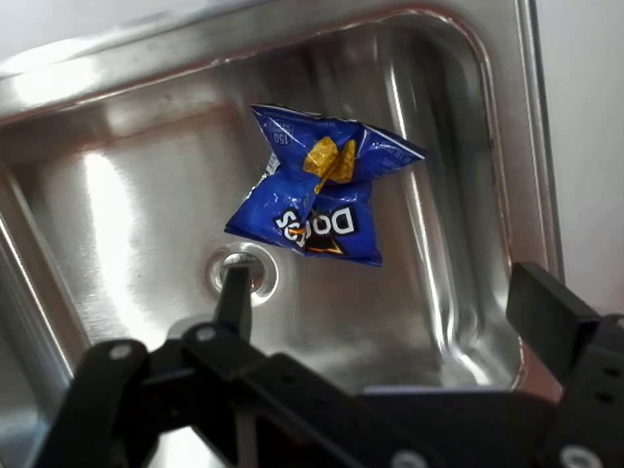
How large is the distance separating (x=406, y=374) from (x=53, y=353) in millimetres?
327

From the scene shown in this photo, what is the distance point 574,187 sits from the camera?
34.4 cm

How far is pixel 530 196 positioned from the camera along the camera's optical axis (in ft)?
1.06

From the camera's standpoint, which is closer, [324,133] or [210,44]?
[210,44]

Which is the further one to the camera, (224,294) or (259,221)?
(259,221)

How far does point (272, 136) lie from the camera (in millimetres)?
359

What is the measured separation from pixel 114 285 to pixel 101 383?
35.7 centimetres

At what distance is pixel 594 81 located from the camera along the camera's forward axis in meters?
0.32

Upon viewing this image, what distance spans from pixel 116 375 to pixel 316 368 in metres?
0.38

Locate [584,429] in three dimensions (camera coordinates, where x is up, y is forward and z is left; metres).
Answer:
(-0.030, 0.077, -0.042)

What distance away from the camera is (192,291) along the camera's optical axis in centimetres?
43.4

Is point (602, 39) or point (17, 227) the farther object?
point (17, 227)

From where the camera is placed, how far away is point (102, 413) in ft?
0.29

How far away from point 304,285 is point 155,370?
0.33m

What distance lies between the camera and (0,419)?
37.5 cm

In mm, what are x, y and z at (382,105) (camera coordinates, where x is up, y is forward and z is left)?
(103, 390, -56)

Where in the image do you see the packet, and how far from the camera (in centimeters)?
(317,185), 36.2 centimeters

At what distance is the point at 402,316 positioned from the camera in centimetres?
45.1
